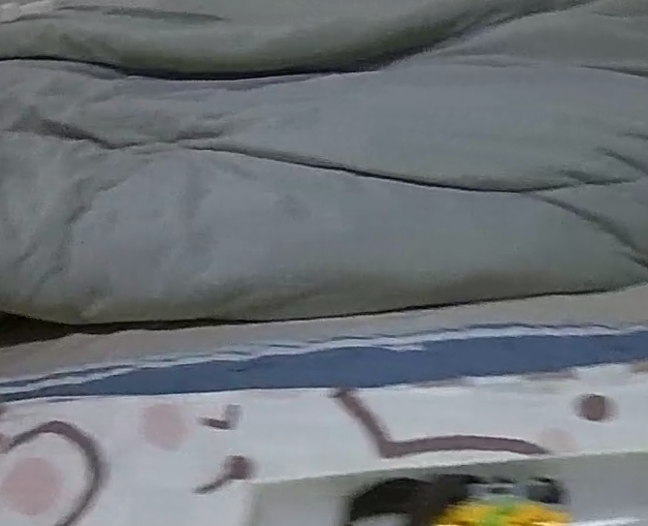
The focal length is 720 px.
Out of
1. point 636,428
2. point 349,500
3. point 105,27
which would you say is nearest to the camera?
point 349,500

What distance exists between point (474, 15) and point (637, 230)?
0.445 meters

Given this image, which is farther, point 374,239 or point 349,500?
point 374,239

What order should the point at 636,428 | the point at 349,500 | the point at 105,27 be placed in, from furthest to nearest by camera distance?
the point at 105,27 → the point at 636,428 → the point at 349,500

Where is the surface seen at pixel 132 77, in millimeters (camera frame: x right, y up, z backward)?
(-245, 247, -892)

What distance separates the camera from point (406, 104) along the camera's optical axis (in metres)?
0.745

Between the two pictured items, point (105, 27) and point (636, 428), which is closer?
point (636, 428)

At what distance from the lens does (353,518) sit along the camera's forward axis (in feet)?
1.208

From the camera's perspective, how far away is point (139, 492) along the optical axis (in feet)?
1.440

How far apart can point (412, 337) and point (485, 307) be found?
0.097 m

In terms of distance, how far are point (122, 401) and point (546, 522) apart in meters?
0.313

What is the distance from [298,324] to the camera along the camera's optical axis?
0.662 metres

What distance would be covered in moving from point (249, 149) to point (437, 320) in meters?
0.261

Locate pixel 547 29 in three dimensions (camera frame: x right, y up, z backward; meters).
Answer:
(0.286, 0.330, -0.918)

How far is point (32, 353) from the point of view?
68.6cm

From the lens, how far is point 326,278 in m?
0.660

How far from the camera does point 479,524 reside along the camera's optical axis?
1.084 feet

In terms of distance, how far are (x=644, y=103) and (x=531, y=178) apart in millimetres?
170

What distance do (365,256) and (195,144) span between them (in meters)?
0.237

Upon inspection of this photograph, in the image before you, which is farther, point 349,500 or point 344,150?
point 344,150

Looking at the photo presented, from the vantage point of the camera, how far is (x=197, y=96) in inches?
32.59

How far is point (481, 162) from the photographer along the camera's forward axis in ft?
2.240

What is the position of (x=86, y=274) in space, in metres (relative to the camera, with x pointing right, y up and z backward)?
(-0.227, -0.003, -0.672)
